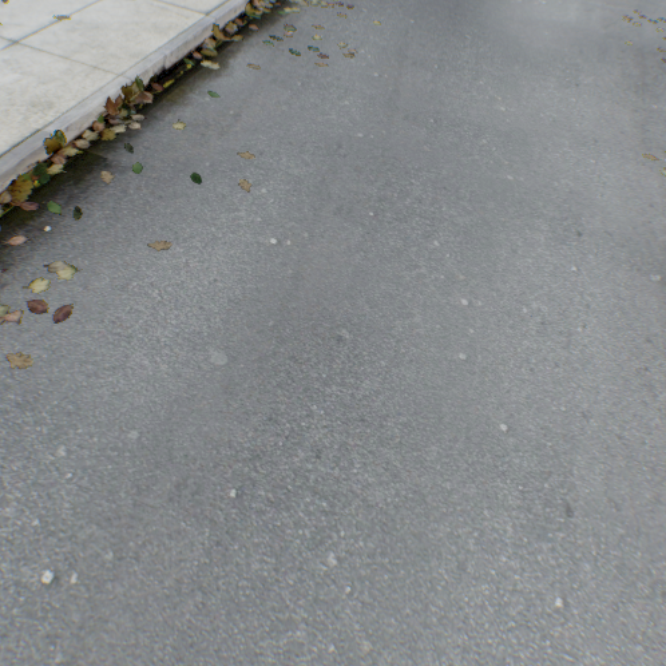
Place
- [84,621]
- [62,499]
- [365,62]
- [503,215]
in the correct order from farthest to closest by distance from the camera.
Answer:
[365,62] → [503,215] → [62,499] → [84,621]

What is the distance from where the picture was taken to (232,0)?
5738 millimetres

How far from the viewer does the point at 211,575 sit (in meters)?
2.38

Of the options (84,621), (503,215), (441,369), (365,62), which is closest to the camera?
(84,621)

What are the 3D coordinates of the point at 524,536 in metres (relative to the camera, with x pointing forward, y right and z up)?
(2.69, 1.14, -1.20)

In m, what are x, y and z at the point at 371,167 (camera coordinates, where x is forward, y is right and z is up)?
(4.39, 0.40, 1.75)

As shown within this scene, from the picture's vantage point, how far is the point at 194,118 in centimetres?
449

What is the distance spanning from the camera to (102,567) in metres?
2.33

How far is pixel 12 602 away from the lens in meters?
2.21

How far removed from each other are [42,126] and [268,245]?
2.48 metres

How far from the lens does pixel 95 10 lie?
202 inches

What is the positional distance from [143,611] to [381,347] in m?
2.11

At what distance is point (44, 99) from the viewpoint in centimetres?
404

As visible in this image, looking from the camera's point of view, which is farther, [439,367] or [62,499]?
[439,367]

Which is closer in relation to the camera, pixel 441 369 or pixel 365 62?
pixel 441 369

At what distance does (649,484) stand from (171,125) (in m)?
5.18

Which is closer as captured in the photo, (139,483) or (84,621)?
(84,621)

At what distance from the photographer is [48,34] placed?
15.4 ft

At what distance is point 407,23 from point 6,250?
21.4 ft

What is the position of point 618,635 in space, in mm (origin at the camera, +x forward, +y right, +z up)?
(2486, 1537, -1622)

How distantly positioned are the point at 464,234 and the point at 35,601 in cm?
398

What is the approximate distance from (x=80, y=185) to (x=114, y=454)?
8.40 feet

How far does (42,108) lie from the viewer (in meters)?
3.96
